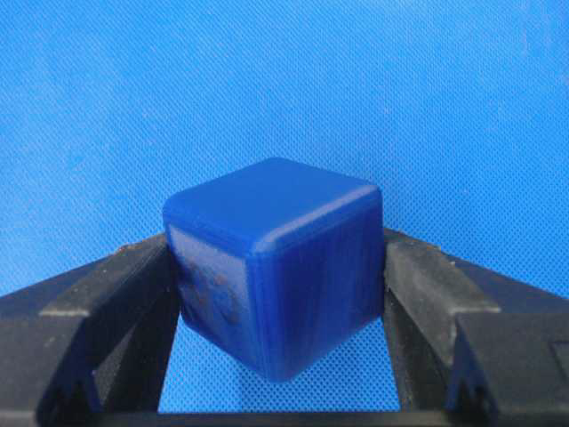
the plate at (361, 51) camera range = not in frame
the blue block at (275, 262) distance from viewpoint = 11 cm
